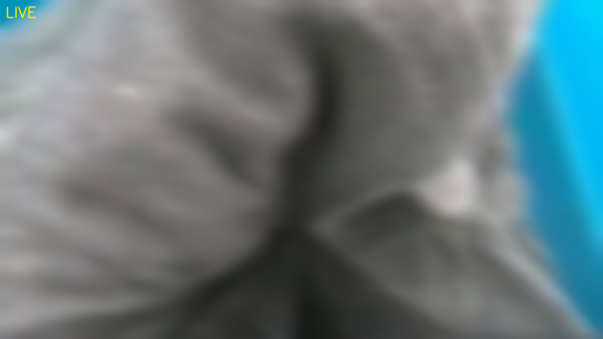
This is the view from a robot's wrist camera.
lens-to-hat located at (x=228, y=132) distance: 8 centimetres
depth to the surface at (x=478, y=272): 13 centimetres
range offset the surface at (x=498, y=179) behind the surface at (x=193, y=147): 8 centimetres
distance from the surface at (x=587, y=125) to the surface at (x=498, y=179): 5 centimetres
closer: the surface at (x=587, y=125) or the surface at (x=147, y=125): The surface at (x=147, y=125)
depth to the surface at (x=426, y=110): 9 centimetres
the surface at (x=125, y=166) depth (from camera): 7 centimetres
